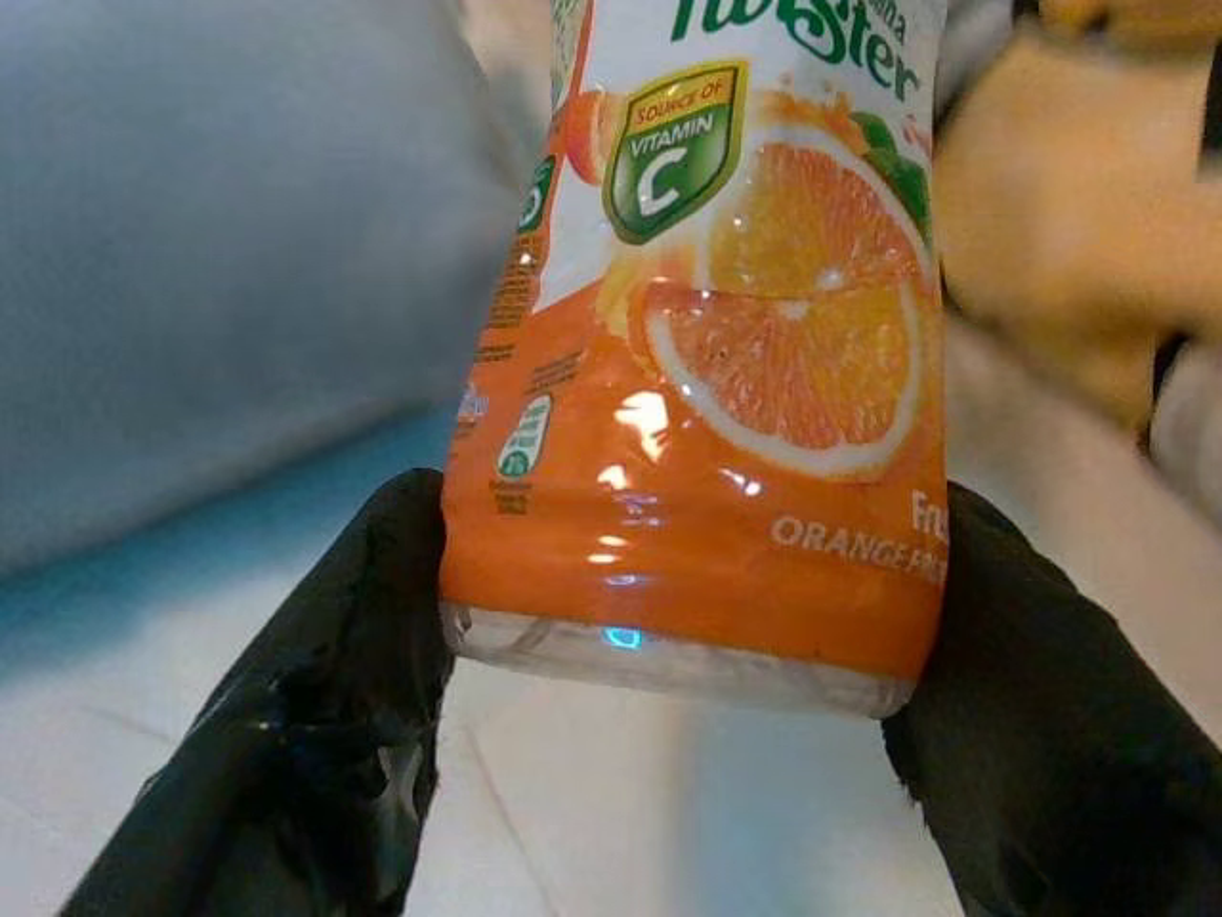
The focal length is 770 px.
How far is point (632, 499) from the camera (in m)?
0.07
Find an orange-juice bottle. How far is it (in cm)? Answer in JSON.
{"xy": [707, 342], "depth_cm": 7.1}
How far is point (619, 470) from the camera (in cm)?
6.8
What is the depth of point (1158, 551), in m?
0.15
